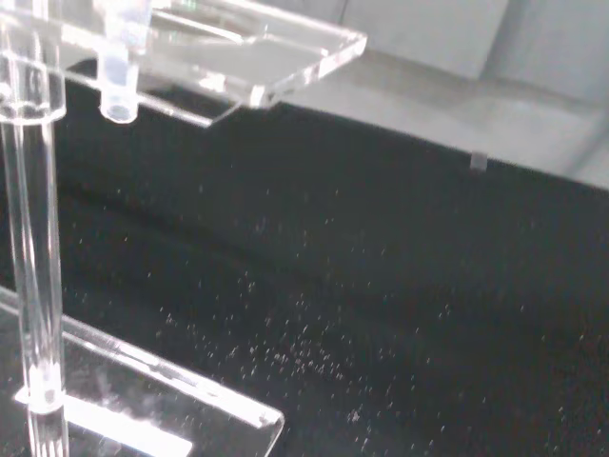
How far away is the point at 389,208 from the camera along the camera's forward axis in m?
0.50

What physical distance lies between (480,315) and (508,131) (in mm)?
714

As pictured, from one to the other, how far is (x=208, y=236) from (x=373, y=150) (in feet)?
0.82

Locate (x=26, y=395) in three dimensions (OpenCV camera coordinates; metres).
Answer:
(-0.128, 0.076, 0.268)

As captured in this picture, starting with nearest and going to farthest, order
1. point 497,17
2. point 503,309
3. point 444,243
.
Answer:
point 503,309
point 444,243
point 497,17

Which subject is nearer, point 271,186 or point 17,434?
point 17,434

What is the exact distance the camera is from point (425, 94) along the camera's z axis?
1.02 m

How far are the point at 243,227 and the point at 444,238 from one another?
0.17m

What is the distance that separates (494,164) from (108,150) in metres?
0.40

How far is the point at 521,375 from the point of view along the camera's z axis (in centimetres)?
34.9

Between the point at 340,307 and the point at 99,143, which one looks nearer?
the point at 340,307

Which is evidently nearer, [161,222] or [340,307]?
[340,307]

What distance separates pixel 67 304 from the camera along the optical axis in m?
0.33

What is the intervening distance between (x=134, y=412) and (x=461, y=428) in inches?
6.46

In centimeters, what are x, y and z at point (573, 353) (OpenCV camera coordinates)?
(17.1, 8.0, 37.7)

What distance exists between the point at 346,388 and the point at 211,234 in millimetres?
159

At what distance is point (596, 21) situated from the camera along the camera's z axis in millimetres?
874

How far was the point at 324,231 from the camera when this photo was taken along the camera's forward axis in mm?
447

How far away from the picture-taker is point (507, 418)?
317 mm

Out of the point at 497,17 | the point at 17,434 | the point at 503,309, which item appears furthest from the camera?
the point at 497,17

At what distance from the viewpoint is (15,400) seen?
265 millimetres

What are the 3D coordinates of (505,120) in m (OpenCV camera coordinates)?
(0.344, -0.189, 1.012)

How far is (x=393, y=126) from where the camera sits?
1081 mm
